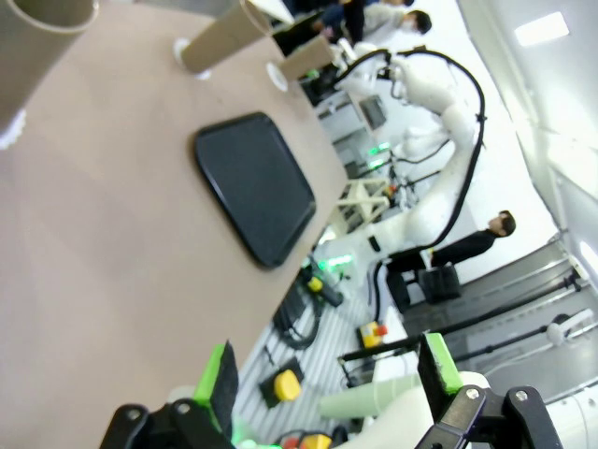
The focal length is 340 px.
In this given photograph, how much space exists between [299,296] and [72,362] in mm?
688

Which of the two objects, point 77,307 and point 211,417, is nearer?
point 211,417

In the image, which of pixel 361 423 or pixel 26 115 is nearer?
pixel 26 115

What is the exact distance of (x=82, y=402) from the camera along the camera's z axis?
0.233 m

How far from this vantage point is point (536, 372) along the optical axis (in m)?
2.545

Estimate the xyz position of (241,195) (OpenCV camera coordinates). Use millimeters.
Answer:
(-99, -60, 580)

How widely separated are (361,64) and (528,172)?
158.29 inches

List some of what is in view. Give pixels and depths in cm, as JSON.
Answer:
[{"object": "table", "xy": [113, 271], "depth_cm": 31.9}]

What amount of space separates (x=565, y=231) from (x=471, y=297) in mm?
1744

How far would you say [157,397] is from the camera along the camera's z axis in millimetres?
303

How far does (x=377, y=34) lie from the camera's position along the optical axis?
88.30 inches

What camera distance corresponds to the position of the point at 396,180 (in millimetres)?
2798

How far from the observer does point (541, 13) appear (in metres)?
2.074

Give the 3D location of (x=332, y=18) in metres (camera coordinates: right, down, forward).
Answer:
(0.253, -1.616, 2.262)

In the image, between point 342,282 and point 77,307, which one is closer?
point 77,307

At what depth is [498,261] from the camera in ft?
12.260

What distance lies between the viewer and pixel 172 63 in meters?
0.530

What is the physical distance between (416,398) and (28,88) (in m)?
0.529
